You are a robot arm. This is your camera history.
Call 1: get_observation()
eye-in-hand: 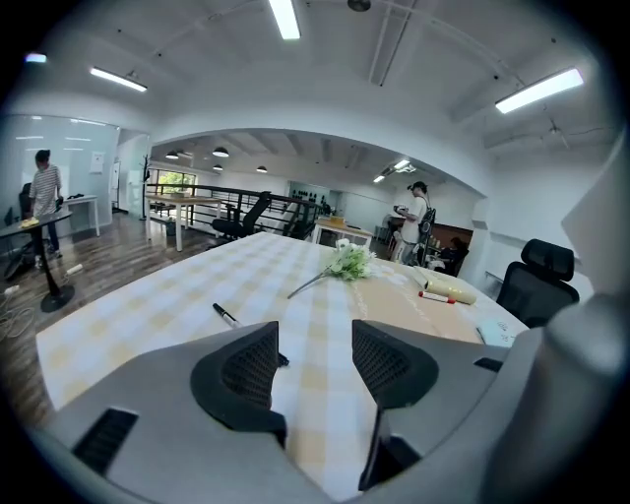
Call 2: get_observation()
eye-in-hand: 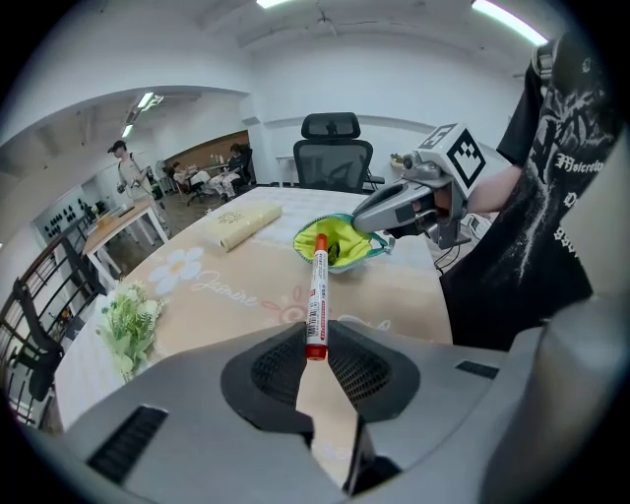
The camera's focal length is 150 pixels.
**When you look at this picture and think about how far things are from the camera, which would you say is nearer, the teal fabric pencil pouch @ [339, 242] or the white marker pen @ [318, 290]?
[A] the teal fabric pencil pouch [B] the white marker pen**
B

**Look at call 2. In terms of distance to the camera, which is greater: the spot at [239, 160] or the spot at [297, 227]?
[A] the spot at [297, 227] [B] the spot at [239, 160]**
B

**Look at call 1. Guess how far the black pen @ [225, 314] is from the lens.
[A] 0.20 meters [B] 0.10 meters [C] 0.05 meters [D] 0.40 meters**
A

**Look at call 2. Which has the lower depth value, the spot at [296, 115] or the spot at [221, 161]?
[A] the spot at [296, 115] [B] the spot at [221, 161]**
A

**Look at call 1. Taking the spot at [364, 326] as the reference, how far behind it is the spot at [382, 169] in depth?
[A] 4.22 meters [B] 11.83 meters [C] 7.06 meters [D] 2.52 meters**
A

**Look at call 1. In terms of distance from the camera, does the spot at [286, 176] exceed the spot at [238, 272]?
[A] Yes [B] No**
A

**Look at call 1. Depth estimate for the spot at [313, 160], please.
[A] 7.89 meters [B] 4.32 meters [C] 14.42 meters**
B

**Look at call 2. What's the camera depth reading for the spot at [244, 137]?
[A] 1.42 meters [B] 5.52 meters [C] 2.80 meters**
C

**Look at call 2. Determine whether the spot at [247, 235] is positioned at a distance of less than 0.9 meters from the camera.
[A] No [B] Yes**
B

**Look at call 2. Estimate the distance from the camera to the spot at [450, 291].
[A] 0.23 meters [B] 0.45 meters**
A

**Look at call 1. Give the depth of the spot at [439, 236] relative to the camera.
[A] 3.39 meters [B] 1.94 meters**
A

